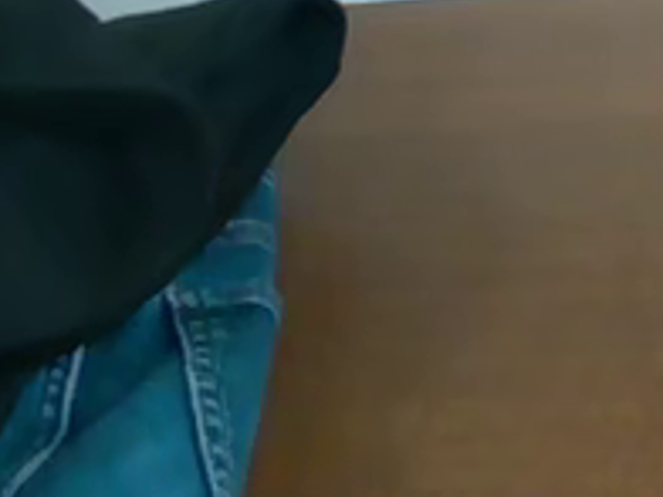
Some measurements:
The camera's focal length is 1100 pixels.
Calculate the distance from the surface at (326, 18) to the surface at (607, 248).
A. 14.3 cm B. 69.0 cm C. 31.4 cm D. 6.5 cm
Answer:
A
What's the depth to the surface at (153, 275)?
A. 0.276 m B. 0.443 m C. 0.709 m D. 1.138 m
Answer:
A
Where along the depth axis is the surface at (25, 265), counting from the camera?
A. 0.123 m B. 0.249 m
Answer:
B
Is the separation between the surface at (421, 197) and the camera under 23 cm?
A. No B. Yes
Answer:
A
